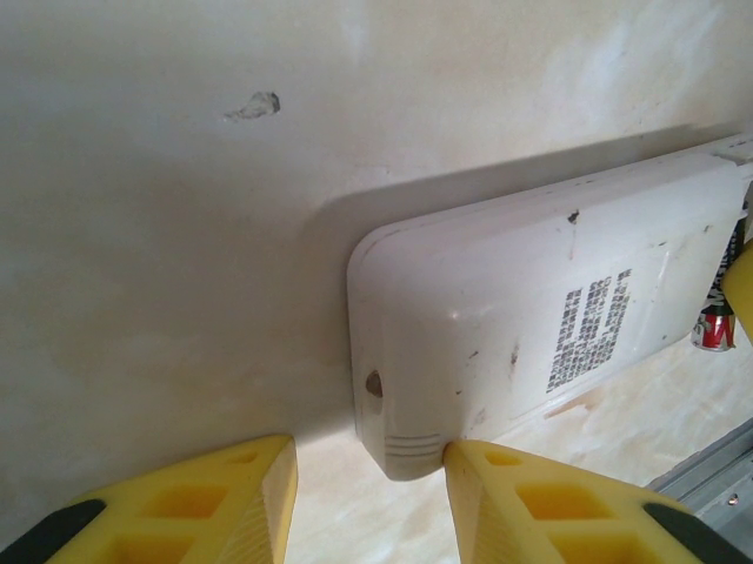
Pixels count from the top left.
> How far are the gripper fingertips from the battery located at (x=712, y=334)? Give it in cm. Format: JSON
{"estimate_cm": 10.8}
